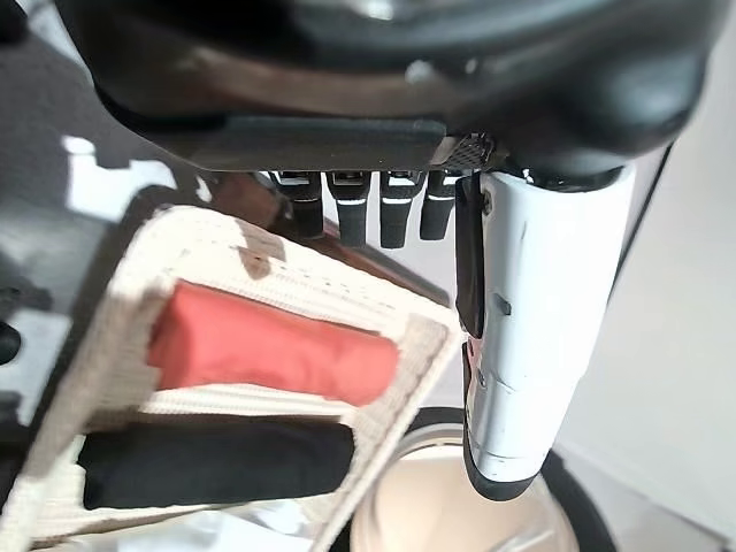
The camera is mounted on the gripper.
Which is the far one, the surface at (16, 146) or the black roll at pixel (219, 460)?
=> The surface at (16, 146)
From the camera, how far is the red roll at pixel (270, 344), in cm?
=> 29 centimetres
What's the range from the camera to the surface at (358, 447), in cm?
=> 42 centimetres
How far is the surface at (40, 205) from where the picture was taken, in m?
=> 0.46 metres
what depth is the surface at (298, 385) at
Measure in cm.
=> 32 centimetres
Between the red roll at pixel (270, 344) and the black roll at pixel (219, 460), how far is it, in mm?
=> 105 millimetres
